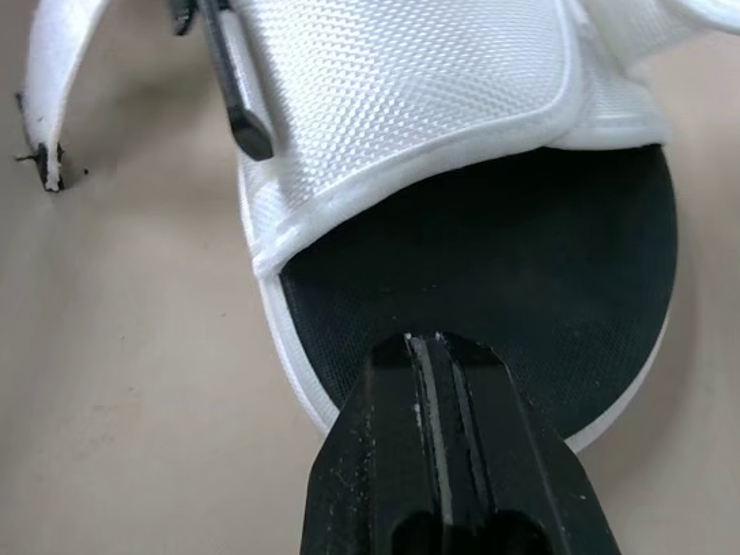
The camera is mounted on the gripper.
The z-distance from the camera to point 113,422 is 11.4 centimetres.
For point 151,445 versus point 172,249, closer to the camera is point 151,445.
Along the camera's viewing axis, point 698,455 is 12.2 centimetres out.
